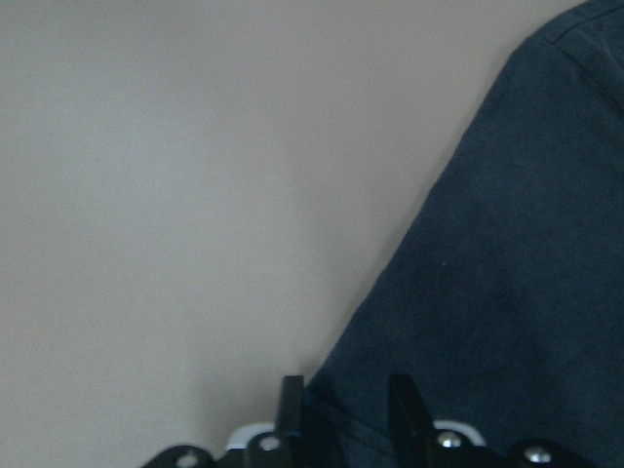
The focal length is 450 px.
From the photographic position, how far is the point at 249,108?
8.53 inches

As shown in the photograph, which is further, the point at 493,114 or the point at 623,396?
the point at 493,114

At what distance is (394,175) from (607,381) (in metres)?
0.119

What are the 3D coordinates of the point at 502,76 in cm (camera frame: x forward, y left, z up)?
(24.0, -10.1, 8.5)

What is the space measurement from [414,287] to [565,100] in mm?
133

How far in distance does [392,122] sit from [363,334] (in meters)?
0.104

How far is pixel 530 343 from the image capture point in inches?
7.19

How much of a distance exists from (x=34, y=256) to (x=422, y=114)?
7.20 inches

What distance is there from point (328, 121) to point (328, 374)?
116 mm

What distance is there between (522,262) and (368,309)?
72mm

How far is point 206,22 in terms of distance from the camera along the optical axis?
23.6cm

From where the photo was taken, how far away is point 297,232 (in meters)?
0.191

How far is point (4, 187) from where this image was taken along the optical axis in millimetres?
191

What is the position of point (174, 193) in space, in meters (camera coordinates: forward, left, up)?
(0.195, 0.059, 0.018)

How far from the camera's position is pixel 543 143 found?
0.223m

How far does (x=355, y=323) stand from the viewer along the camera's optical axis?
0.179 m

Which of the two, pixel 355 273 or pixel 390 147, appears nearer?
pixel 355 273

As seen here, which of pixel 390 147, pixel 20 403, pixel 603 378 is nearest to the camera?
pixel 20 403

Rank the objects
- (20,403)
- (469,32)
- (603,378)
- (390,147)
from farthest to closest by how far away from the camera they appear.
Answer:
(469,32), (390,147), (603,378), (20,403)

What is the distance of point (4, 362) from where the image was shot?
0.531 feet

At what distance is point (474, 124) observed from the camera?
228 mm

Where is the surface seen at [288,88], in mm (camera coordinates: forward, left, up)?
(223, 12, 73)

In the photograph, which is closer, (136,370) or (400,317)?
(136,370)
